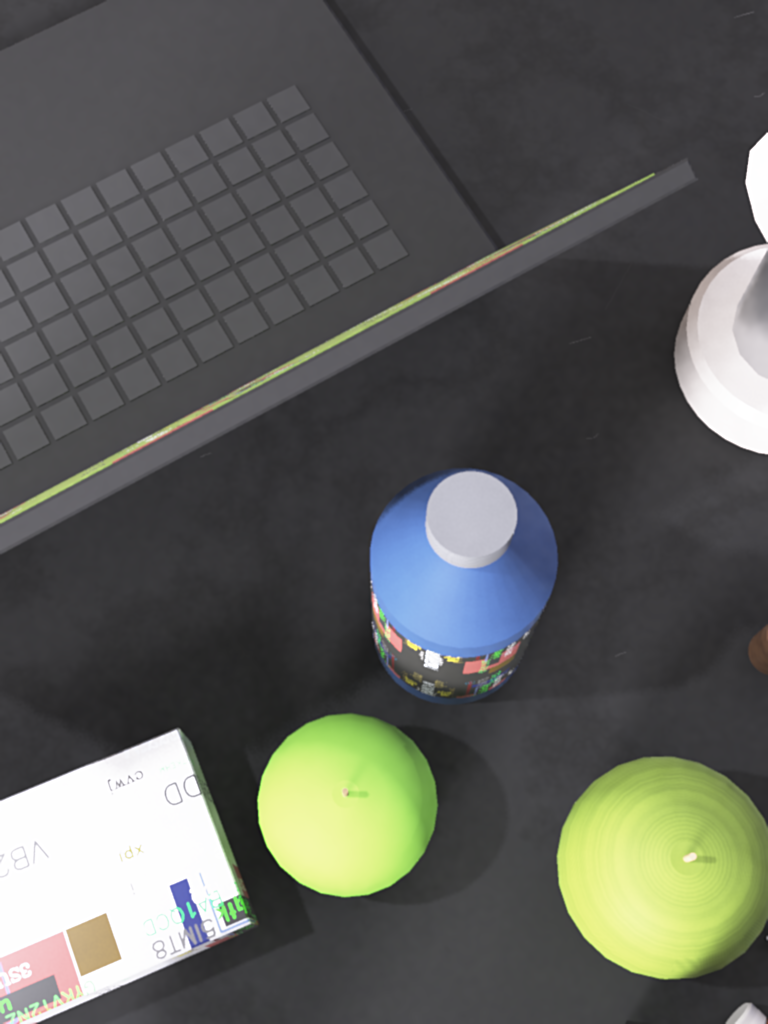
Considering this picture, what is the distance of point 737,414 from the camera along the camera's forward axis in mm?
597

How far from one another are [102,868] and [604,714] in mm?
220

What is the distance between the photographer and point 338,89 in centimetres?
67.3

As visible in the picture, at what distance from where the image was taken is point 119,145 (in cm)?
66.3

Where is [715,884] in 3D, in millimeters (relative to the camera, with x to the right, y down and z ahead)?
(121, 135, 489)

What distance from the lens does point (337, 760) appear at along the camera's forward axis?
20.29 inches

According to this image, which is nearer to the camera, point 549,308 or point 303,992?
point 303,992

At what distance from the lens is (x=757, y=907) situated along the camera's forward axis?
1.632 ft

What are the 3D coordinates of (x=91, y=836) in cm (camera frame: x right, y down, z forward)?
(-11.6, 12.8, 53.2)

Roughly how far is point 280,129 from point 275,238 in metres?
0.062

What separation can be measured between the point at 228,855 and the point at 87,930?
0.201 feet

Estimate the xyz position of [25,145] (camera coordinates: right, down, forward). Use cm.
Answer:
(-17.7, -18.1, 66.3)

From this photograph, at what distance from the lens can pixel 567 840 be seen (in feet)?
1.709

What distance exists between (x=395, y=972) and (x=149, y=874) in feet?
0.361

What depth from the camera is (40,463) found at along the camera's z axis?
61.0 cm

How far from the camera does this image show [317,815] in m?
0.509

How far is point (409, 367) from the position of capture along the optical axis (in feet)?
2.093

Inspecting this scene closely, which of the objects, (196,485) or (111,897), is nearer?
(111,897)

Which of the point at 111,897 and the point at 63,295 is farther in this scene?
the point at 63,295

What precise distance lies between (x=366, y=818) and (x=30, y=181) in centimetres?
35.5

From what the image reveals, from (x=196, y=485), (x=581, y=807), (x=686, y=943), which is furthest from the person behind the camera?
(x=196, y=485)

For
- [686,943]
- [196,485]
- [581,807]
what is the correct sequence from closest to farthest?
[686,943], [581,807], [196,485]

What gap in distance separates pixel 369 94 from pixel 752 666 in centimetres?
33.4
